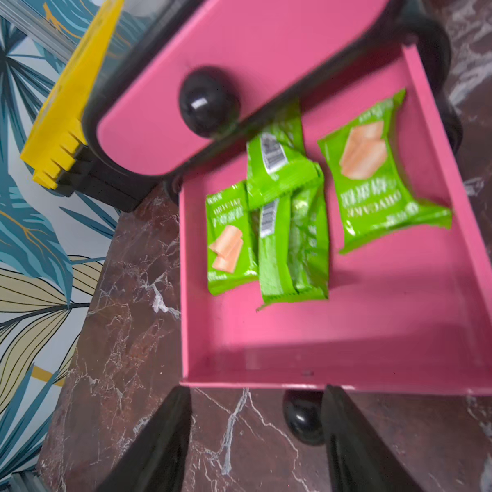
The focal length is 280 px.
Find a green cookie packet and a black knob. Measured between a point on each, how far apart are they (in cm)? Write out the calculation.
Green cookie packet: pixel (377, 203), depth: about 14.2 cm
Black knob: pixel (208, 96), depth: about 12.4 cm
Gap in the image plane: about 9.4 cm
Depth gap = 14.2 - 12.4 = 1.8 cm
Total distance = sqrt(gap in the image plane^2 + depth gap^2) = sqrt(9.4^2 + 1.8^2) = 9.6 cm
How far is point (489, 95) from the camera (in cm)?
20.1
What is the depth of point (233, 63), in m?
0.131
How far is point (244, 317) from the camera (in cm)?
19.8
